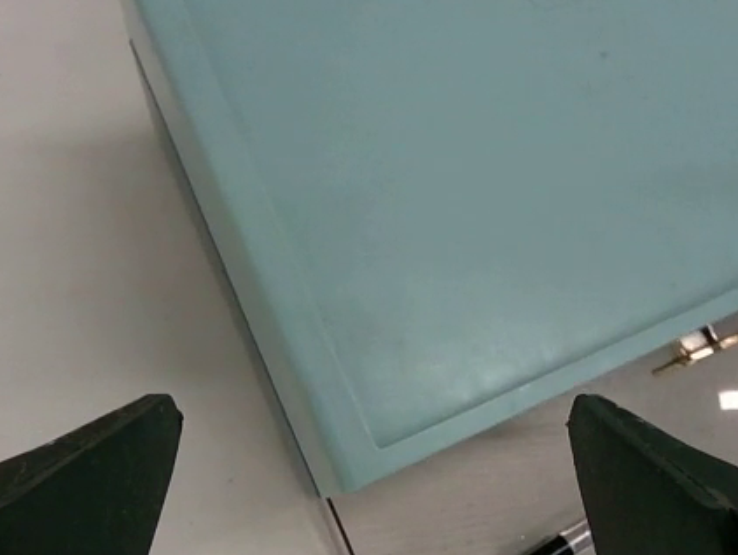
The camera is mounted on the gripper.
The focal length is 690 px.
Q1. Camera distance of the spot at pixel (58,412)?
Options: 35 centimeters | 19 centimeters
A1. 35 centimeters

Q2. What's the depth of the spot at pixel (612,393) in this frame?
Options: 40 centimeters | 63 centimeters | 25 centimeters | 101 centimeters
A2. 40 centimeters

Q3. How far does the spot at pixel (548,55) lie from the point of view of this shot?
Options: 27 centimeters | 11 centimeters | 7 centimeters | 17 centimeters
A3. 27 centimeters

